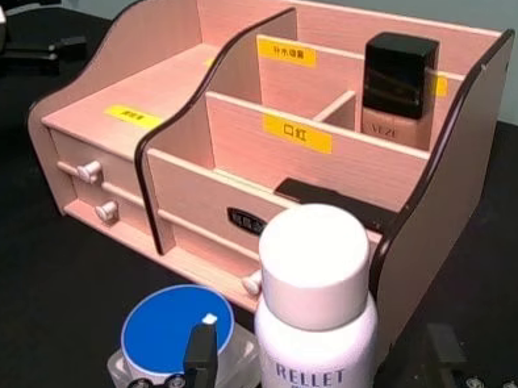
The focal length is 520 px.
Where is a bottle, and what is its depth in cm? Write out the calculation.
Pixel: (317, 312)
Edges: (255, 330), (376, 321)
Size in the image = √((376 − 255)² + (330 − 321)²) = 121 px
Real size ≈ 4.0 cm
Distance = focal length × real size ÷ size in the image = 520 × 4.0 ÷ 121 = 17.2 cm
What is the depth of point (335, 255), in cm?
15.7
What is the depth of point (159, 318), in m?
0.25
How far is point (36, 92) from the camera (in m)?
0.61
